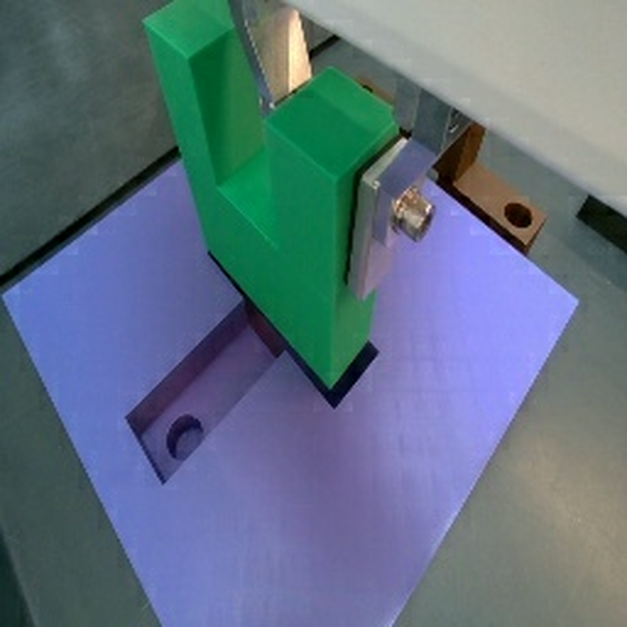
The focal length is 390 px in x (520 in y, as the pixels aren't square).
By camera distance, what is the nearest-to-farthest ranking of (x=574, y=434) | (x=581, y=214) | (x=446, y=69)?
1. (x=446, y=69)
2. (x=574, y=434)
3. (x=581, y=214)

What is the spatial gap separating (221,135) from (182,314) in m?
0.082

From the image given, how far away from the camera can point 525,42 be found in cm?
5.8

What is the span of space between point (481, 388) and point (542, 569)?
0.087m

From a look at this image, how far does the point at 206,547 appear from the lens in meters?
0.161

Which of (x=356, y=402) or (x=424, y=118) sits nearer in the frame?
(x=424, y=118)

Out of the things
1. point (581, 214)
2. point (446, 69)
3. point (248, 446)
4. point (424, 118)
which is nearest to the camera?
point (446, 69)

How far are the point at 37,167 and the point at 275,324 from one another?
22.8cm

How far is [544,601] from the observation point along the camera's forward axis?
198mm

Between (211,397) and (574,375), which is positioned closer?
(211,397)

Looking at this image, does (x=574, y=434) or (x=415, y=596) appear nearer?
(x=415, y=596)

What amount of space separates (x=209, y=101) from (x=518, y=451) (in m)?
0.222

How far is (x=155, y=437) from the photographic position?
0.661ft

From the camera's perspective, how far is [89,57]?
29.9 cm

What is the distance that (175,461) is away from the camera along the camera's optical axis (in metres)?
0.197

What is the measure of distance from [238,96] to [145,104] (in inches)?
8.25

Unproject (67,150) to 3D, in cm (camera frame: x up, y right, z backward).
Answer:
(9.7, -18.7, -29.7)

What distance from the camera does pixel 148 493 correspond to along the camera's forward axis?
170 millimetres

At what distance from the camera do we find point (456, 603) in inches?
7.79

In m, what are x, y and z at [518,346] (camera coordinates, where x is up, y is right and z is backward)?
(-0.012, 0.110, -0.198)

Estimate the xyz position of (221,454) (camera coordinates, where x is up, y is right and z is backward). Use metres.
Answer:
(-0.048, -0.039, -0.178)

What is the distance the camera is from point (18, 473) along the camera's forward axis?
0.228 m

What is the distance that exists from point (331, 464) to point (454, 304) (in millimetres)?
95
